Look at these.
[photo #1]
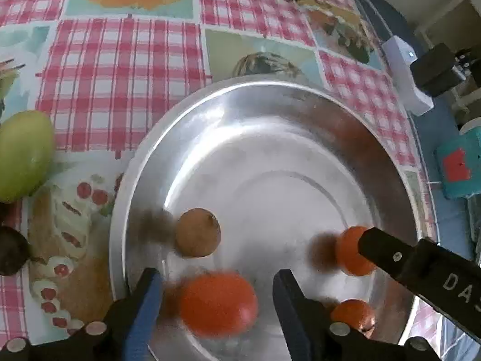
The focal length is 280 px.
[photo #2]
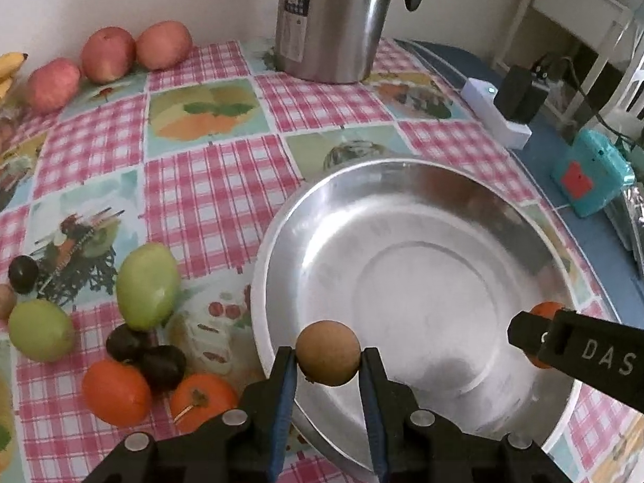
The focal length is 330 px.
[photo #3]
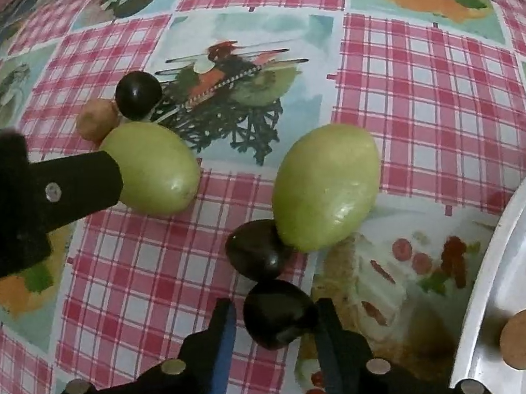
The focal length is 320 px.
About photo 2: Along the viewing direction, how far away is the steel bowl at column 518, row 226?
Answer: 233mm
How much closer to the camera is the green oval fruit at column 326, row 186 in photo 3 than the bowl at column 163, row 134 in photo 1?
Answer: 37mm
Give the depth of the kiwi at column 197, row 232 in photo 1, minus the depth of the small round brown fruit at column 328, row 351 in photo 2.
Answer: 39mm
